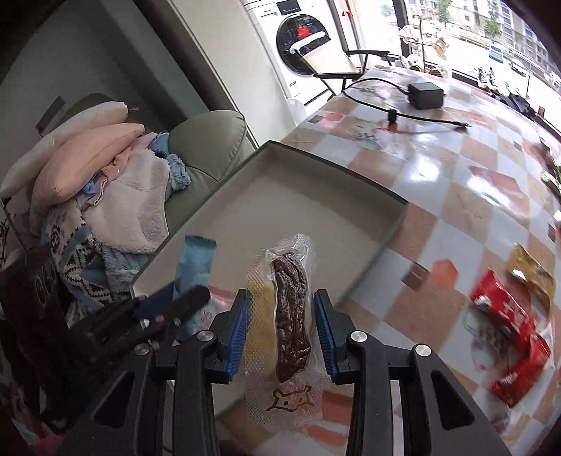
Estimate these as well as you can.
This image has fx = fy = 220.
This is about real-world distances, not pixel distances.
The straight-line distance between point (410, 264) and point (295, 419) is 166 mm.
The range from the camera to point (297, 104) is 1082 mm.
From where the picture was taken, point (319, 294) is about 112 mm away.
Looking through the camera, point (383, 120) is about 287 mm away.
